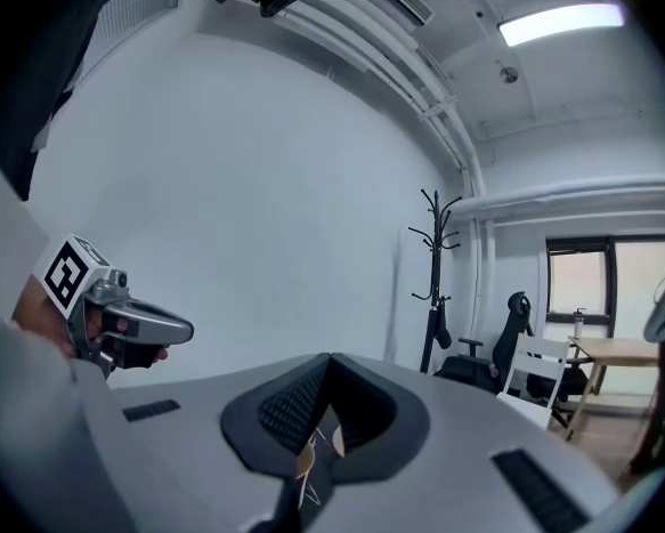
Depth to the surface at <202, 357>, please. Reply in plain English. Its depth is about 0.568m.
Camera-to-surface at <464, 322> range? Reply in plain English. Roughly 1.576m from the viewpoint.
Looking at this photo, what's the depth of the surface at <402, 126>? Reply in plain English. 1.534m.
